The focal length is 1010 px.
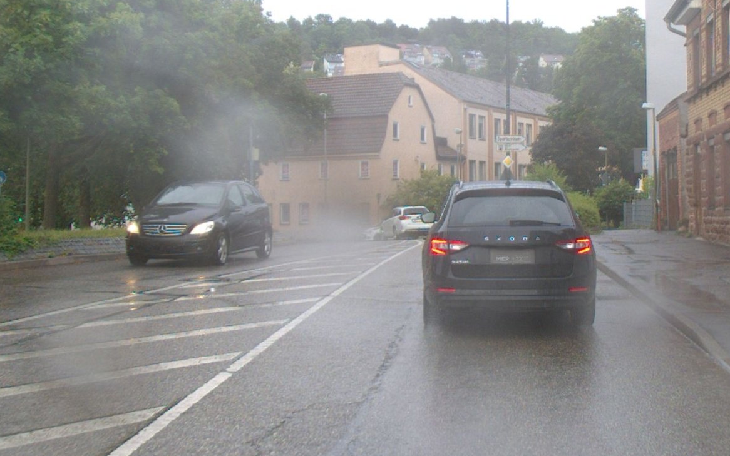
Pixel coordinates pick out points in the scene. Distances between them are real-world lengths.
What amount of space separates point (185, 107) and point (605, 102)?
5133 centimetres

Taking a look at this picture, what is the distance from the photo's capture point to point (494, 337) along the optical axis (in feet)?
31.3

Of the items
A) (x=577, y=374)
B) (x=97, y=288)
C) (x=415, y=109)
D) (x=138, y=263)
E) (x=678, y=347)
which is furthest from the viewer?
(x=415, y=109)

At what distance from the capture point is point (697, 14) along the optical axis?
25.1 metres

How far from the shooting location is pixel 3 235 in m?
19.2

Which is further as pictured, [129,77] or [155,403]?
[129,77]

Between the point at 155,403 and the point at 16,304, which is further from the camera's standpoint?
the point at 16,304

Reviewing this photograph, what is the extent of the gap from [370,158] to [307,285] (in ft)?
194

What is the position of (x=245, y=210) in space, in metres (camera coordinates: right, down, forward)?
(-2.35, -0.34, 20.39)

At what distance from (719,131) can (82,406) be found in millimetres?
18502

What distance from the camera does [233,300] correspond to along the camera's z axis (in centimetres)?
1298

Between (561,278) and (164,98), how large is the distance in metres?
18.7

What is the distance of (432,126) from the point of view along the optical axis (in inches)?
3107

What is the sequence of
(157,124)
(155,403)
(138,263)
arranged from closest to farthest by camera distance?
1. (155,403)
2. (138,263)
3. (157,124)

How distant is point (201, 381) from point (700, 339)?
4513 mm

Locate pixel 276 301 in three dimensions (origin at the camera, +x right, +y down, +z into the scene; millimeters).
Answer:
(-1094, 865, 12848)

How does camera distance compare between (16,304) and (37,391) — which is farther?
(16,304)

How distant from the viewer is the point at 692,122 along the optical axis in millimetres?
26492

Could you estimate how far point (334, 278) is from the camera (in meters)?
16.0

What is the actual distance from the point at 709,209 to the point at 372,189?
165ft

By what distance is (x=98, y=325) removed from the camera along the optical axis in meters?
10.9

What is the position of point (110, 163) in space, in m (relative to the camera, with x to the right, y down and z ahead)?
(-8.41, -2.07, 34.42)

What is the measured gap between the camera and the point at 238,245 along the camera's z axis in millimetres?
19973
